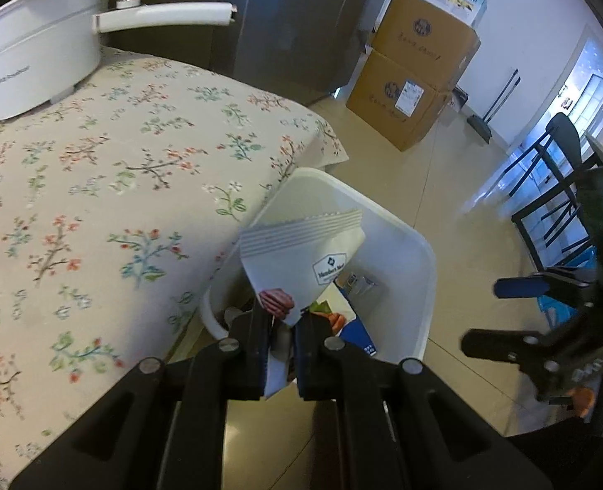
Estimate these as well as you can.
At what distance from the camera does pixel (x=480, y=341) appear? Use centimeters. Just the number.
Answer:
11.6
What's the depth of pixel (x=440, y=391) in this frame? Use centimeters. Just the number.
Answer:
5.6
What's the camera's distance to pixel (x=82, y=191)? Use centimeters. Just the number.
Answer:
14.4
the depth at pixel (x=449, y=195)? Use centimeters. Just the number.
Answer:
91.0
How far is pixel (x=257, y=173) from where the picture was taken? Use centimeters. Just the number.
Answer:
20.2
